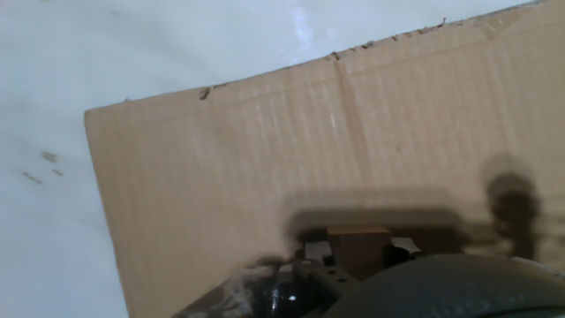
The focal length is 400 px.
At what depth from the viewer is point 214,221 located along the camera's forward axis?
0.23 m

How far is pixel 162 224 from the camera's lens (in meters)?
0.23

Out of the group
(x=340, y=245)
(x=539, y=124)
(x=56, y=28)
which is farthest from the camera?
(x=56, y=28)

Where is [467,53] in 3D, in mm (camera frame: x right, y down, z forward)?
(100, -61, 225)

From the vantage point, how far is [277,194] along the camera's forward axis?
0.23 metres

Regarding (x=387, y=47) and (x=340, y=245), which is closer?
(x=340, y=245)

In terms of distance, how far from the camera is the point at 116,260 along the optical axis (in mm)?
228

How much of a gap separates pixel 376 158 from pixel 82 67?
0.18 meters

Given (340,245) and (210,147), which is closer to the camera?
(340,245)

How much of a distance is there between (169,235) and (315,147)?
0.10 meters

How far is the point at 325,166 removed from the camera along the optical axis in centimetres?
22.8

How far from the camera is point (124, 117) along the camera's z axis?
0.23 meters

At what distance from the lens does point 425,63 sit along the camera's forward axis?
0.742ft

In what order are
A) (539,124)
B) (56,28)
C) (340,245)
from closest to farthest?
1. (340,245)
2. (539,124)
3. (56,28)

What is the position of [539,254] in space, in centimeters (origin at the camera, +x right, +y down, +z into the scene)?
(13.8, 5.1, 22.0)

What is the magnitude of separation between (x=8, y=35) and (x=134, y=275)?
0.541 ft

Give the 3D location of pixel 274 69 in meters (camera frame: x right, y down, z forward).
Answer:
(-0.008, -0.054, 0.234)

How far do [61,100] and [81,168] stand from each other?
4.3cm

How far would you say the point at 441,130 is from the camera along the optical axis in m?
0.23

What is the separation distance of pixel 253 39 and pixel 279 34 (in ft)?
0.05

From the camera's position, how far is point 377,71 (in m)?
0.23

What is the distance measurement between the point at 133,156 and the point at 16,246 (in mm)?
93

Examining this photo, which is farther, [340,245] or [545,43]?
[545,43]
